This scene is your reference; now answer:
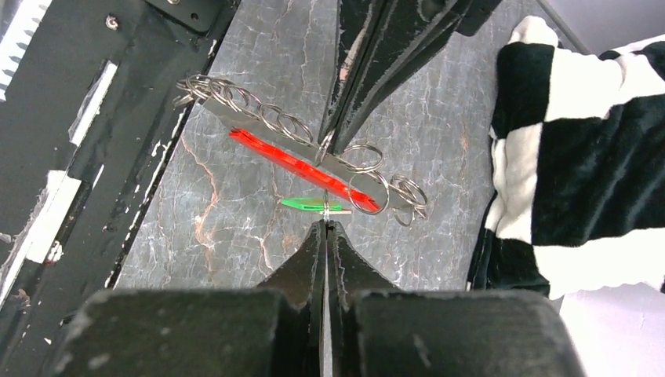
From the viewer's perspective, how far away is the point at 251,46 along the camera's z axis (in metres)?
0.328

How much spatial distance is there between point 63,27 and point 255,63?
0.150 metres

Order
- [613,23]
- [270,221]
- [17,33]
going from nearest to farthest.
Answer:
[17,33]
[270,221]
[613,23]

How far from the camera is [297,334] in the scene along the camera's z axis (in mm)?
46

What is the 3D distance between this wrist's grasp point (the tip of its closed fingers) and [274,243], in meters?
0.214

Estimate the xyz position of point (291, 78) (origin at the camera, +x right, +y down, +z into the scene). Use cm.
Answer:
(-4.1, -11.5, 34.9)

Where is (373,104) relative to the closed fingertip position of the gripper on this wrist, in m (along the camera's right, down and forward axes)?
(0.021, -0.055, 0.002)

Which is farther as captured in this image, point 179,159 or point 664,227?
point 664,227

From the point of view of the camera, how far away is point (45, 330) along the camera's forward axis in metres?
0.267

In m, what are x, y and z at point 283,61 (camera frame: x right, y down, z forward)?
(-0.048, -0.130, 0.344)

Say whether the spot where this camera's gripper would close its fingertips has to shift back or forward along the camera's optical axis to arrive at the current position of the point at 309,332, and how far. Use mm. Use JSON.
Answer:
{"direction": "back", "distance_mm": 98}

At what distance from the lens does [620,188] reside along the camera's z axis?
37.9cm

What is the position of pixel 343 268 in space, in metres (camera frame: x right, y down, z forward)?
(0.003, 0.021, 0.092)

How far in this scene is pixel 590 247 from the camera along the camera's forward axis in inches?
15.93

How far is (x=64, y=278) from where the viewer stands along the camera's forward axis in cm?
27.0

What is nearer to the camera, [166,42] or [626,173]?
[166,42]

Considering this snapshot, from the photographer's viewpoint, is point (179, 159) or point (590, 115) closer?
point (179, 159)

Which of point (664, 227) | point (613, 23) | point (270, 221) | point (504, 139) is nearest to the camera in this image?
point (270, 221)

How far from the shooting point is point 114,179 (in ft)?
0.925

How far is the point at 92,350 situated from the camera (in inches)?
1.20

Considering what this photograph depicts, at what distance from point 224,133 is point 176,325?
30.9 centimetres

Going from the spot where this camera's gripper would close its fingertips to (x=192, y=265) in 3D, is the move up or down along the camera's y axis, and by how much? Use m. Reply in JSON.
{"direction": "down", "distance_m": 0.054}

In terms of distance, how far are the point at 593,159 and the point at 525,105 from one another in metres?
0.104

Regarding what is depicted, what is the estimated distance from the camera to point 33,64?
25.1 centimetres

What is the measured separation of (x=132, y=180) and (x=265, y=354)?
30.5cm

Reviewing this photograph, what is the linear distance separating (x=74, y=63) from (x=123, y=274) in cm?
17.5
